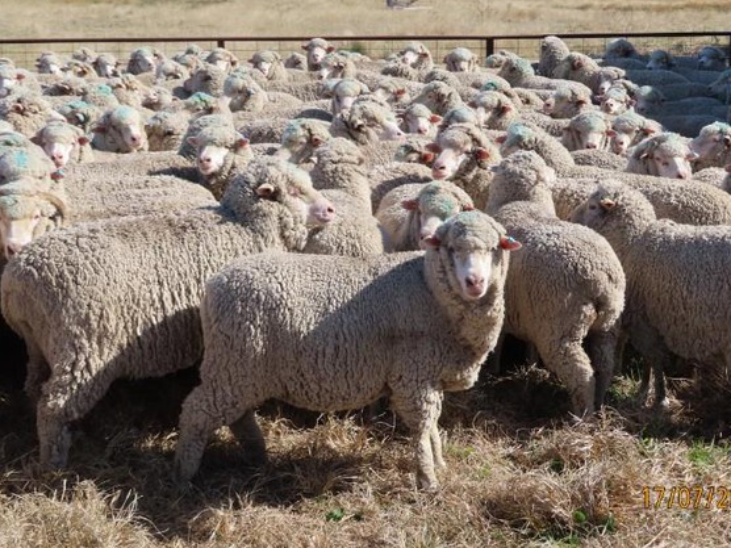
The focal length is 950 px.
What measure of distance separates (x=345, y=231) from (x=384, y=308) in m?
1.23

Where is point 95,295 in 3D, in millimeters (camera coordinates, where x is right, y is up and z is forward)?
(-1173, -91, 4157)

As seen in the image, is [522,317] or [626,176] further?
[626,176]

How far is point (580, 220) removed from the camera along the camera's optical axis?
545 centimetres

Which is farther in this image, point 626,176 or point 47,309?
point 626,176

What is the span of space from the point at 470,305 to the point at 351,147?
8.11ft

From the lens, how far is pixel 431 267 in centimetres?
408

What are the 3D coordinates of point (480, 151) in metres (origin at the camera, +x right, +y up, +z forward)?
(0.77, 0.82, 6.33)

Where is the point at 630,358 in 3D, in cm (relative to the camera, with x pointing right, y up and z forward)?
(157, -50, 559)

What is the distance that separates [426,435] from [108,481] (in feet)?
4.60

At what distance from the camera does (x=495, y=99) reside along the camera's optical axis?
894cm

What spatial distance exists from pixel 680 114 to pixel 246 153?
6234mm

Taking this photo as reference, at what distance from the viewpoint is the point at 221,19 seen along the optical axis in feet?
105

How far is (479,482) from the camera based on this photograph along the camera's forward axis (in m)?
4.06

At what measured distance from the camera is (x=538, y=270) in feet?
15.2

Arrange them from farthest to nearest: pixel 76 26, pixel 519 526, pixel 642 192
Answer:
pixel 76 26 → pixel 642 192 → pixel 519 526

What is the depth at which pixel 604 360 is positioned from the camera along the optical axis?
4.79 meters

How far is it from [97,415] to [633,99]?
8.16 meters

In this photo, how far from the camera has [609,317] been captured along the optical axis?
15.2 ft

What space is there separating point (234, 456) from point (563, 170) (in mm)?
3364

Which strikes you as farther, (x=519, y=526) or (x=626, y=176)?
(x=626, y=176)

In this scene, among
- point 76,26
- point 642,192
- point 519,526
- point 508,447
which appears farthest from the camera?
point 76,26

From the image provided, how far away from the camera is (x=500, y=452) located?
4.45m
